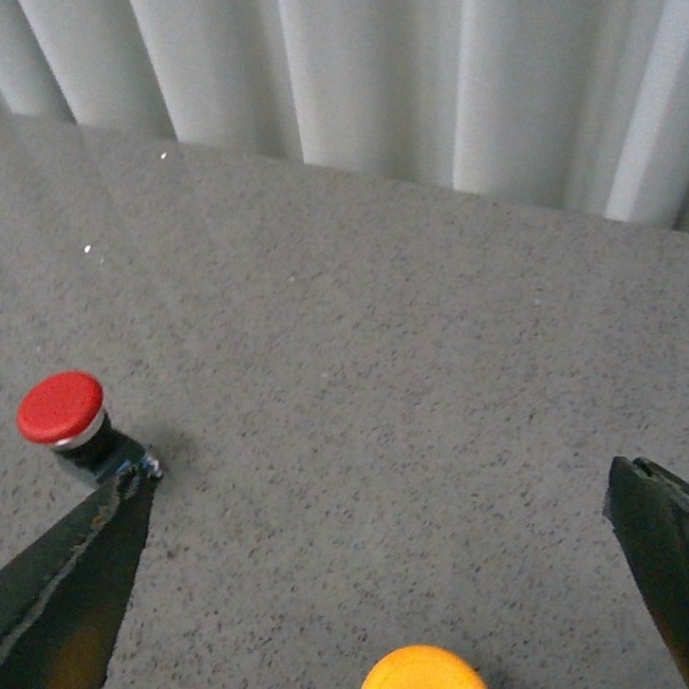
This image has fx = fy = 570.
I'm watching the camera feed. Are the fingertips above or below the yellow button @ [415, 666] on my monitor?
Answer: Above
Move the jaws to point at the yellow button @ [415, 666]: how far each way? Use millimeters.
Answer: Right: 21 mm and down: 92 mm
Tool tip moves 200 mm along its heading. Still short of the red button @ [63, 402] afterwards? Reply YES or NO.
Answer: NO
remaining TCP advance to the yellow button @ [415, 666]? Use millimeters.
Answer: Approx. 21 mm
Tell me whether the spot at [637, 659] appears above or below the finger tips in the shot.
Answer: Below
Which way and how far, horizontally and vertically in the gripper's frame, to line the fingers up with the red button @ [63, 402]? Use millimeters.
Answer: Left: 117 mm and down: 73 mm
